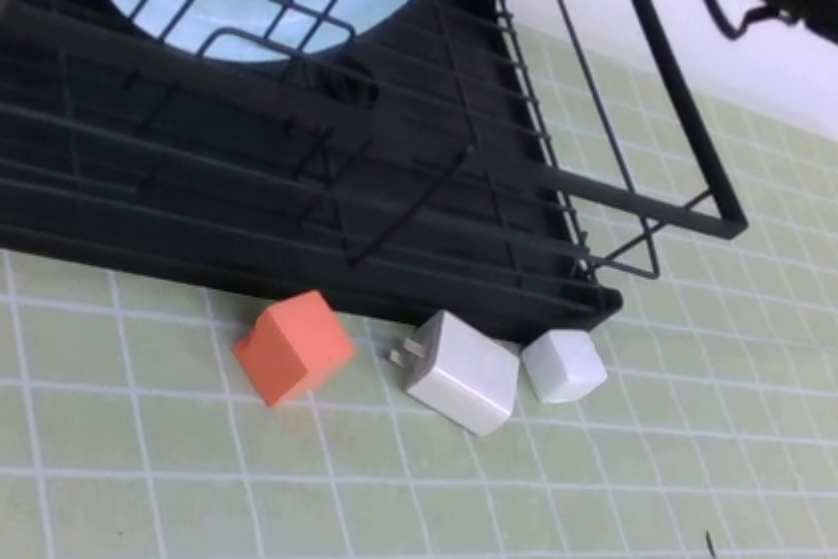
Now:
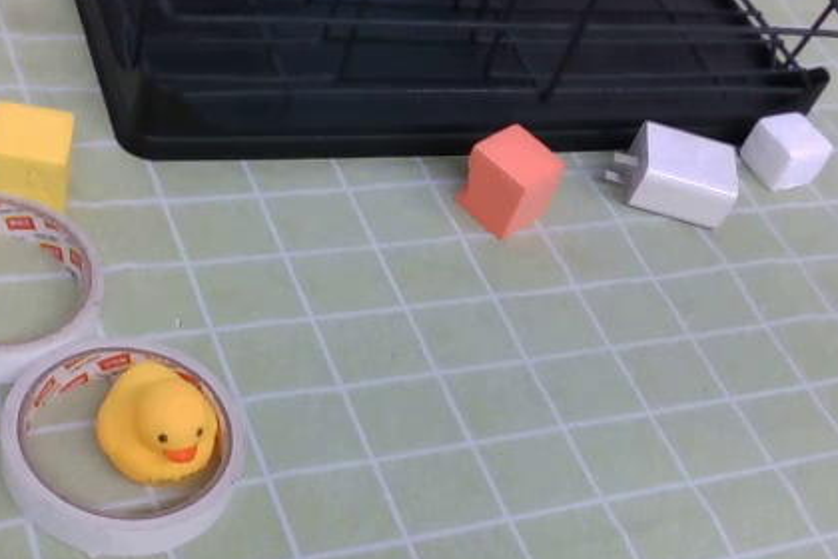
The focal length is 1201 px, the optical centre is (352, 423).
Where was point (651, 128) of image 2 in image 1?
[447, 320]
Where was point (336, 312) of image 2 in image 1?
[69, 468]
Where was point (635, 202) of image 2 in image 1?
[413, 392]
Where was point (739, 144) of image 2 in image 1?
[524, 345]
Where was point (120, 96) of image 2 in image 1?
out of view
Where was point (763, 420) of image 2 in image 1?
out of view
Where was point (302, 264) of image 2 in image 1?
[44, 399]
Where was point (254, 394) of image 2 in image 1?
out of view
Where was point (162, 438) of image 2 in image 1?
out of view
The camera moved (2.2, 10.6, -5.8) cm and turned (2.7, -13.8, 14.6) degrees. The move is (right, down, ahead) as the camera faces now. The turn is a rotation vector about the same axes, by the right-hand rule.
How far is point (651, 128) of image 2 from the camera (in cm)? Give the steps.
Match in image 1: (447, 320)
Lens distortion: small
Corrected for the turn = (447, 320) rotated by (-2.7, 13.8, -14.6) degrees = (722, 314)
Disparity in y = 314 - 128 = 186 px
Pixels from centre = 314 - 423 = -109 px
Depth = (focal length * move down - pixels from centre * move ahead) / disparity = (1201 * 10.6 - (-109) * (-5.8)) / 186 = (12730.6 - 632.2) / 186 = 12098.4 / 186 = 65.0 cm
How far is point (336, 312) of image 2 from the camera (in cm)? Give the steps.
Match in image 1: (69, 468)
Lens distortion: small
Corrected for the turn = (69, 468) rotated by (-2.7, 13.8, -14.6) degrees = (387, 555)
Disparity in y = 555 - 312 = 243 px
Pixels from centre = 555 - 423 = 132 px
Depth = (focal length * move down - pixels from centre * move ahead) / disparity = (1201 * 10.6 - 132 * (-5.8)) / 243 = (12730.6 - (-765.6)) / 243 = 13496.2 / 243 = 55.5 cm
